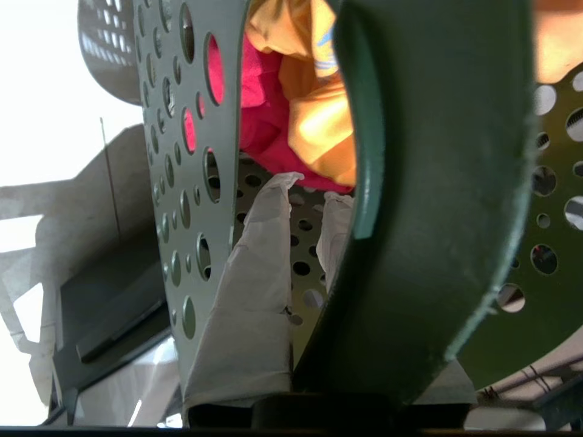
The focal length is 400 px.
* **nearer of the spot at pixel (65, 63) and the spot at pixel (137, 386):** The spot at pixel (137, 386)
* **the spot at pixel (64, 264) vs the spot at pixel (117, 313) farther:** The spot at pixel (64, 264)
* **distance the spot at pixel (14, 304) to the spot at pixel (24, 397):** 22.6 centimetres
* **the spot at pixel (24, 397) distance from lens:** 64.8 centimetres
